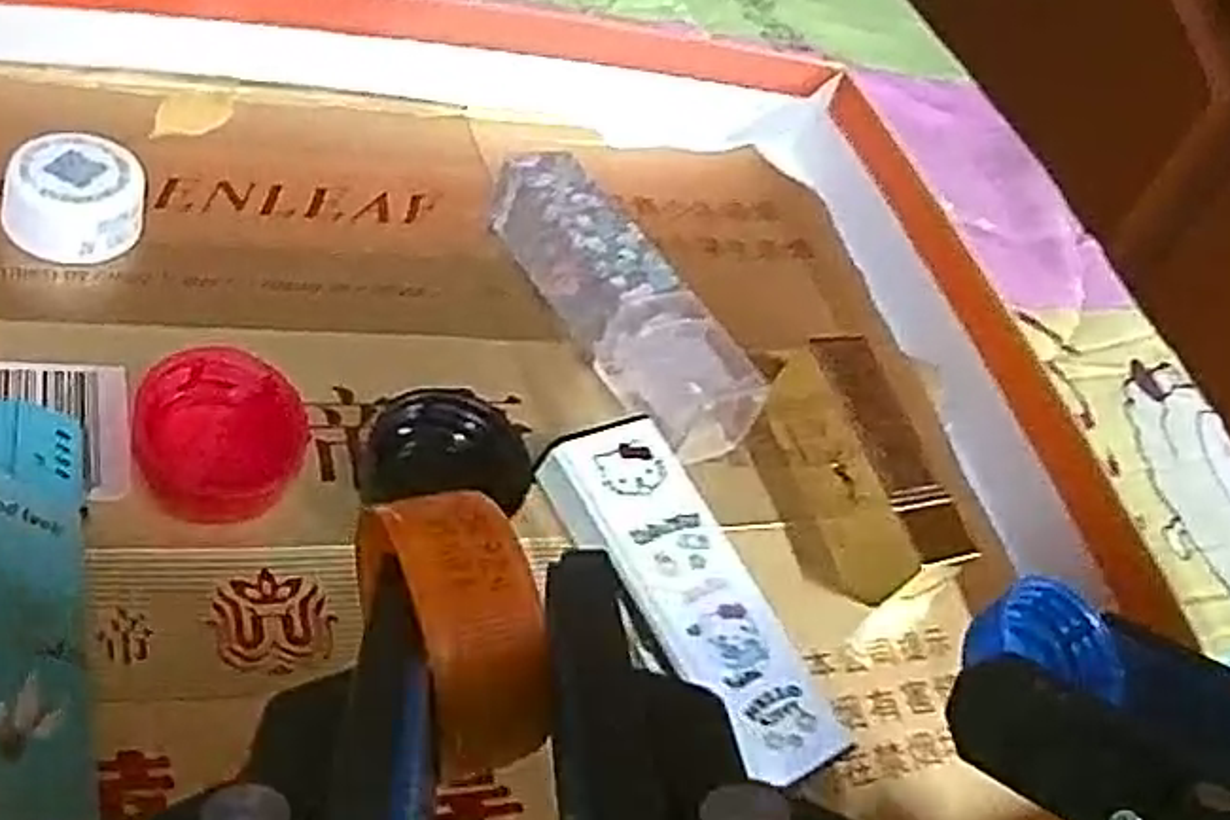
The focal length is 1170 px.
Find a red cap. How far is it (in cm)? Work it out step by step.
Pixel: (224, 428)
Edge pixels: (131, 433), (309, 433)
Apparent size = 309 − 131 = 178 px
Physical size ≈ 3.1 cm
Distance = focal length × physical size ÷ apparent size = 1170 × 3.1 ÷ 178 = 20.4 cm
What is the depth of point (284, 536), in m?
0.196
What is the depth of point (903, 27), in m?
0.478
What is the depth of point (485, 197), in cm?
28.4
